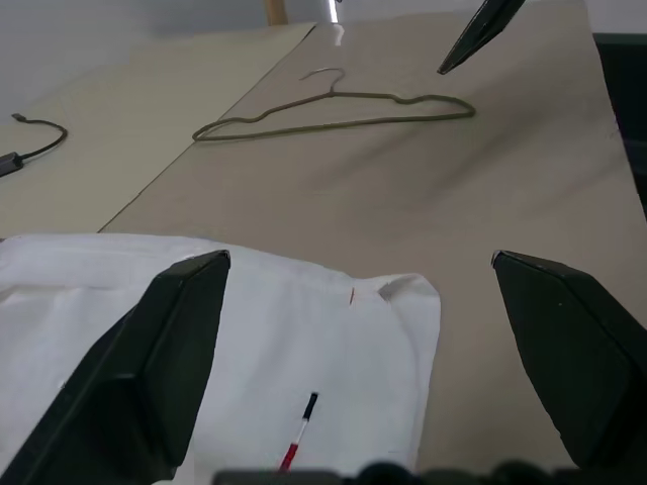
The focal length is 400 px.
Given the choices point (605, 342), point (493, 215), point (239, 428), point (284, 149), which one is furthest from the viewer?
point (284, 149)

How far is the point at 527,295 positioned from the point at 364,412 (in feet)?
0.321

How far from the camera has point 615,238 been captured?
0.227 meters

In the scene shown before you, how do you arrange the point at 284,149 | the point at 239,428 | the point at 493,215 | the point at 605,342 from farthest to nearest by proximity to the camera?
the point at 284,149, the point at 493,215, the point at 239,428, the point at 605,342

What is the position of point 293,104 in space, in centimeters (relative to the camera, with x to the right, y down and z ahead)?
(-3.4, -15.4, 44.0)

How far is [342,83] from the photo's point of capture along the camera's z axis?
0.463 metres

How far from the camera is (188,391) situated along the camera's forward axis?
0.075 m

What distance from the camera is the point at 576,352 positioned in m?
0.072

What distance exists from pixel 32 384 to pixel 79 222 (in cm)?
17.4

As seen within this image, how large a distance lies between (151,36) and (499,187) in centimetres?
81.1

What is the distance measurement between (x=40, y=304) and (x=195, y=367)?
0.226 metres

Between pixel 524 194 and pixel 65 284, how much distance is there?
30.8 cm

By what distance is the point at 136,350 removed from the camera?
2.45 inches

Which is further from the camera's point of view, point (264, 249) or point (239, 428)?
point (264, 249)

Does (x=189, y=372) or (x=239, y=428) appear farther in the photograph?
(x=239, y=428)

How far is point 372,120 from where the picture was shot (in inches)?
14.81

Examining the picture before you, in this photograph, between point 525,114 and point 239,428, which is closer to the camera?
point 239,428

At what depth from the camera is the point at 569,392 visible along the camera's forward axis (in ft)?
0.243

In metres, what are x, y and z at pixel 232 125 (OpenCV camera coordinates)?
(-0.099, -0.127, 0.429)

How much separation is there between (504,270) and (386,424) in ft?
0.296

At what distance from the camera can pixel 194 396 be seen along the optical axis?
3.07 inches

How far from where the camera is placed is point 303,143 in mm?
371

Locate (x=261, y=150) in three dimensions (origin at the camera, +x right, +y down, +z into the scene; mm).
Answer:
(-59, -89, 377)
